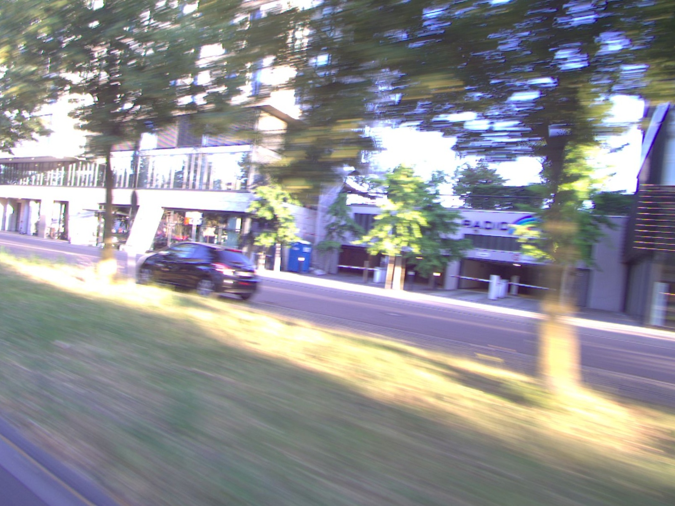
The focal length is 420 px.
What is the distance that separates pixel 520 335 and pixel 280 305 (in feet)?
22.3

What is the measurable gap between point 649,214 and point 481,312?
6.82 metres

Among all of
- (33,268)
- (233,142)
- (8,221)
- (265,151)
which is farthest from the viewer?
(8,221)

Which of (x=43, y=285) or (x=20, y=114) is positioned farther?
(x=20, y=114)

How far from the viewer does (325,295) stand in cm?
1627

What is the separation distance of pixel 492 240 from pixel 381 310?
58.0 ft

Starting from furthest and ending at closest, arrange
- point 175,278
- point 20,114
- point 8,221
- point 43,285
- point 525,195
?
point 8,221, point 525,195, point 20,114, point 175,278, point 43,285

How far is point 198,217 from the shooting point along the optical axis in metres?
23.2

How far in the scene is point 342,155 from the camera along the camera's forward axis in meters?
4.76

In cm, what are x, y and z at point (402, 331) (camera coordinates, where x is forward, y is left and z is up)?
(1004, -158, -183)

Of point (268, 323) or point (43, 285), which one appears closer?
point (268, 323)

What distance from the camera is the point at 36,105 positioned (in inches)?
342

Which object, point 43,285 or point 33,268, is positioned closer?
point 43,285

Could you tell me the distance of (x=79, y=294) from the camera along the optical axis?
882 cm

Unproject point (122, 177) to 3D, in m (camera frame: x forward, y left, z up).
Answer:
(33.15, 17.04, 5.76)

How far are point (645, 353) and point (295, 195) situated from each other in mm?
10096

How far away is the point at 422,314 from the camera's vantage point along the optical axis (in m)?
13.4

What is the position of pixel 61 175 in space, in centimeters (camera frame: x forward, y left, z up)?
(3809, 2506, 675)

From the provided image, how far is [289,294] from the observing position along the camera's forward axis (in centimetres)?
1536

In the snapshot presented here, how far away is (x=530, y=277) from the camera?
53.9 m

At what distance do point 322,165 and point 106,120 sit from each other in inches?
221

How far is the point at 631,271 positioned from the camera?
23306 millimetres

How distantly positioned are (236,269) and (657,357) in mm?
10661
